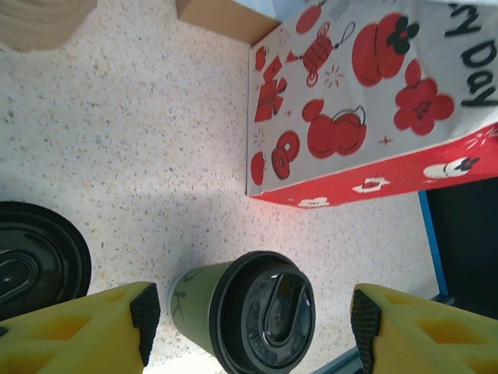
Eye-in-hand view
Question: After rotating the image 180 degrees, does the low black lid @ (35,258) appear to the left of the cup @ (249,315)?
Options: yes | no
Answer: no

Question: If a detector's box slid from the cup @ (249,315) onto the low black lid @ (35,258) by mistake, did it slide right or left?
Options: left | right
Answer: left

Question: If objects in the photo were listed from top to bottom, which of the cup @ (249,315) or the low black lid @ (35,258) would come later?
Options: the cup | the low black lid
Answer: the cup

